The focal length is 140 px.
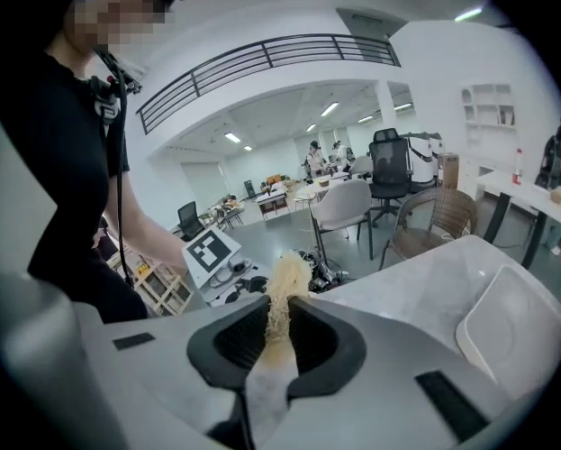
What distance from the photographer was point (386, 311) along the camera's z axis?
0.172 meters

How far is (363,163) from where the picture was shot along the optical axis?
72.78 inches

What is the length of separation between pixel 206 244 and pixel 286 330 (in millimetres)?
167

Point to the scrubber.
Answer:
(285, 279)

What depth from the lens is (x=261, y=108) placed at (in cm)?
263.2

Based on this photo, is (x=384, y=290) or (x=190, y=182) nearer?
(x=384, y=290)

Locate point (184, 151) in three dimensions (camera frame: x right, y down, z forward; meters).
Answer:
(-2.890, -2.200, 3.321)

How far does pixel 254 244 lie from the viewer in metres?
2.097

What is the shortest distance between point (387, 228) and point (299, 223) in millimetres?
1278

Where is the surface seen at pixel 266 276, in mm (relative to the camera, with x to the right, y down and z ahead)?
(-26, 91, 231)

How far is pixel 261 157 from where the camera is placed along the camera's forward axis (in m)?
4.839

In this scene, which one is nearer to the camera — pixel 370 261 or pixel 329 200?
pixel 329 200

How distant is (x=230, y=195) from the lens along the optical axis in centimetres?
537.9

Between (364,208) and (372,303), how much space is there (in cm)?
82.9

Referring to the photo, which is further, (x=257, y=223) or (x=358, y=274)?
(x=257, y=223)

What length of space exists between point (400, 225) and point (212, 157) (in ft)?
19.936

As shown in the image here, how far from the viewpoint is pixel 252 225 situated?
9.657 feet

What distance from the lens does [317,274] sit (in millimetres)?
1049
